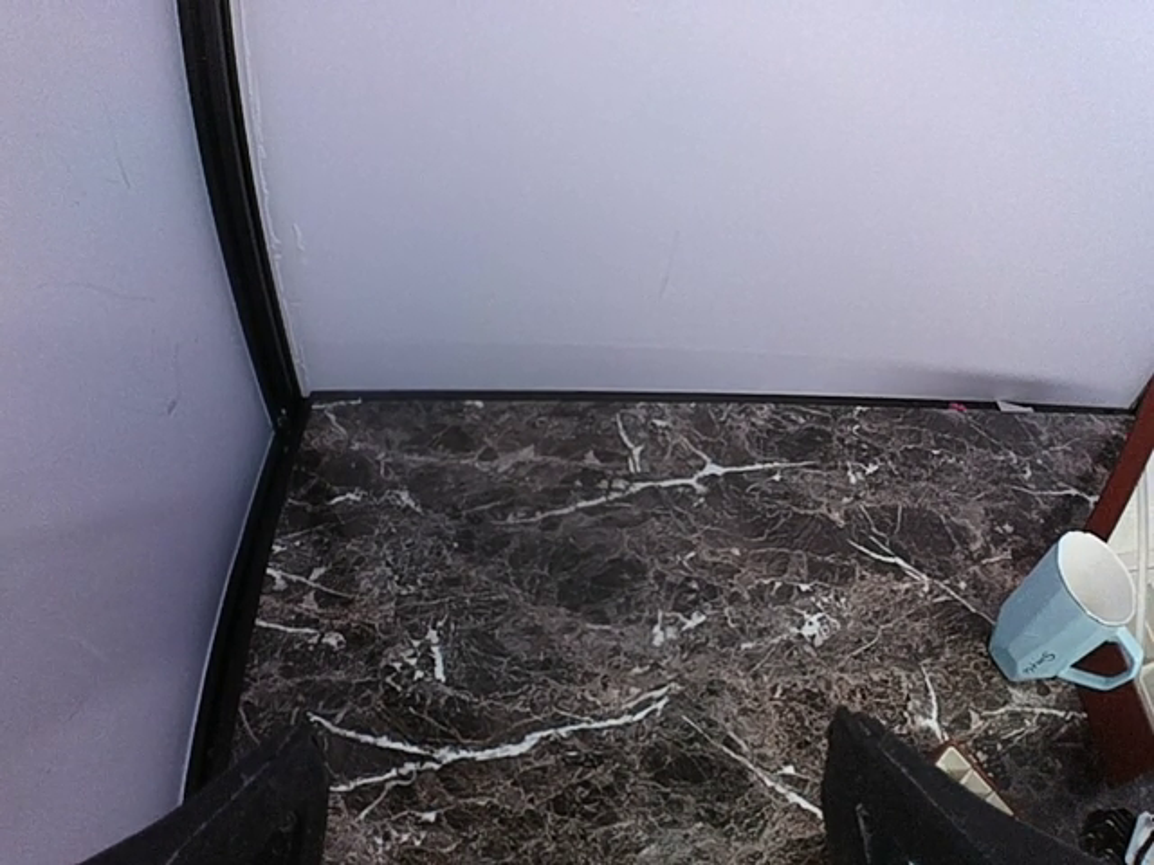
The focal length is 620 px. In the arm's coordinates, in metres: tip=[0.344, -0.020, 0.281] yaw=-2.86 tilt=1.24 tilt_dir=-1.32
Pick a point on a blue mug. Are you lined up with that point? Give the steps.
Blue mug: at (1075, 602)
Spot straight below the gripper: below the picture
Gap right in the picture ≈ 0.347 m
Gap up in the picture ≈ 0.114 m
Picture right, in the arm's axes = (cos(yaw), sin(yaw)) = (cos(-2.86), sin(-2.86)) = (-0.961, -0.278)
Picture up, in the arm's axes = (-sin(yaw), cos(yaw)) = (0.278, -0.961)
Move = gap right × picture right + gap up × picture up = 0.347 × (-0.961, -0.278) + 0.114 × (0.278, -0.961) = (-0.302, -0.206) m
Goal = tip + move = (0.344, -0.020) + (-0.302, -0.206) = (0.042, -0.226) m
Distance to move = √((-0.302)² + (-0.206)²) = 0.366 m
Lined up (within 0.02 m)? 0.366 ≥ 0.02, so no
